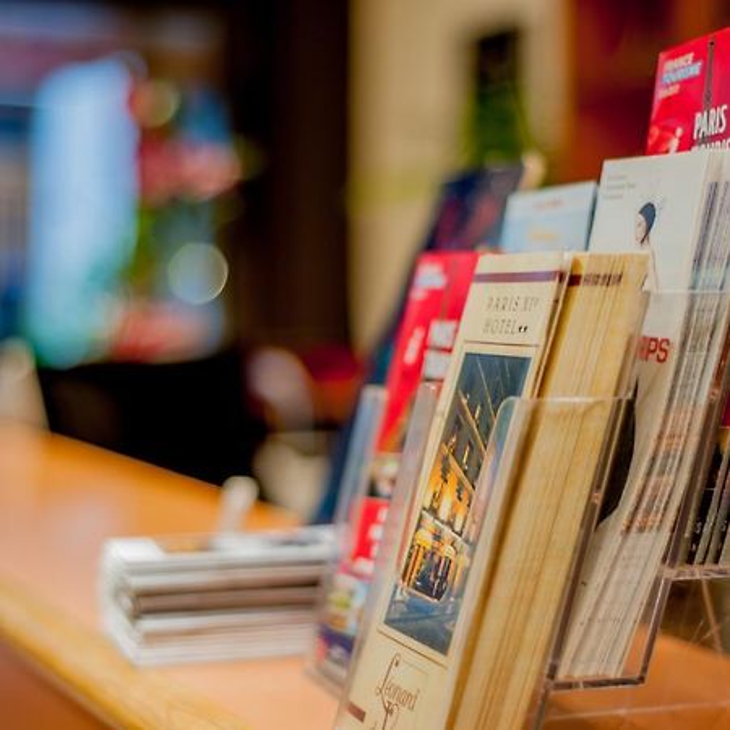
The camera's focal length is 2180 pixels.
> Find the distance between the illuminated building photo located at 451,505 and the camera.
Looks like 88.0 cm.
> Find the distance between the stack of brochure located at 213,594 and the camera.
Looks like 111.6 cm.
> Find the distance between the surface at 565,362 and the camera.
Looks like 85.5 cm.
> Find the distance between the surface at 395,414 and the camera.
Looks like 106.5 cm.
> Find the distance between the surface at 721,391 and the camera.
Looks like 86.4 cm.
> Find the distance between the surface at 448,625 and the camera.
Looks like 86.0 cm.
